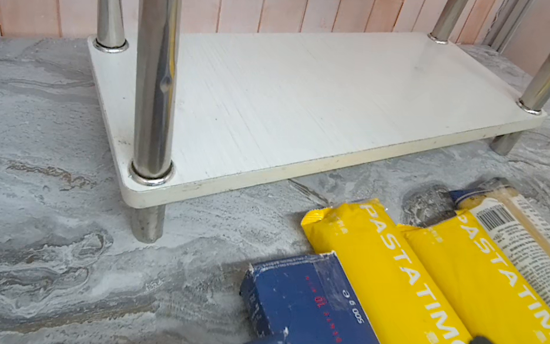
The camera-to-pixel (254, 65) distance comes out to 39.7 cm.
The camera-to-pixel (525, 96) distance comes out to 48.2 cm.
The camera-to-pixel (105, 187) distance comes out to 33.3 cm.
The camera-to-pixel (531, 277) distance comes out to 35.8 cm.
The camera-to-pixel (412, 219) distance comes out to 39.9 cm.
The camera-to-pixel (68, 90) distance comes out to 40.3 cm.
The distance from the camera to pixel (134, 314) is 27.0 cm.
